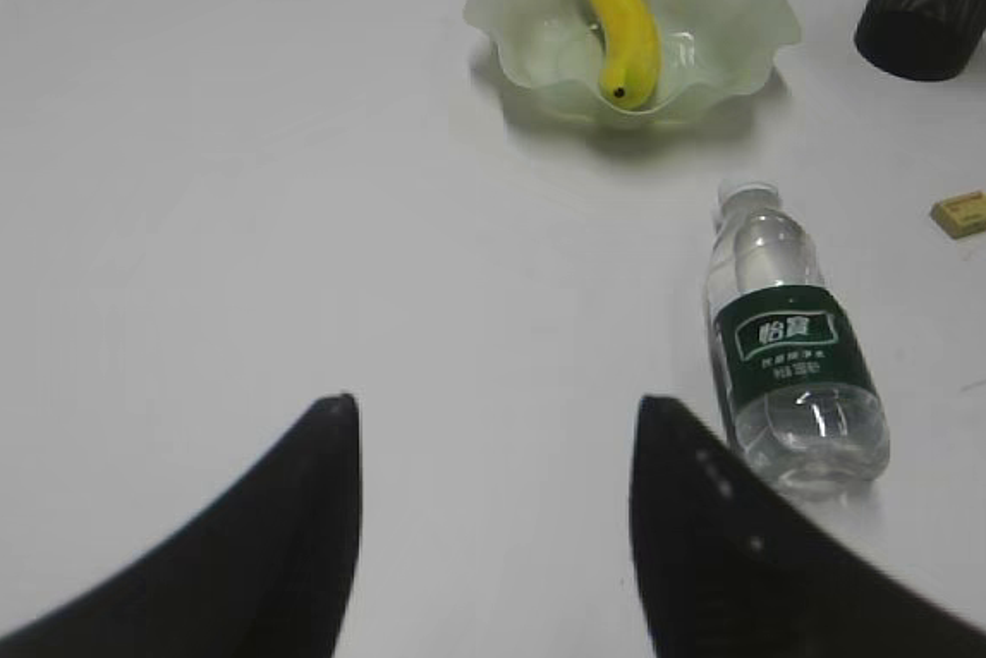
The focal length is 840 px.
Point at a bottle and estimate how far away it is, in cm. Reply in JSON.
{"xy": [803, 408], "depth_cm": 35.3}
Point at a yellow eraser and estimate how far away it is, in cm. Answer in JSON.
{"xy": [969, 213], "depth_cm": 48.5}
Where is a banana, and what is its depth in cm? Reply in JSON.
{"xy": [634, 55], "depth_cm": 51.6}
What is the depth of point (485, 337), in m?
0.43
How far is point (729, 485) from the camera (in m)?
0.09
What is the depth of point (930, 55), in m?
0.57
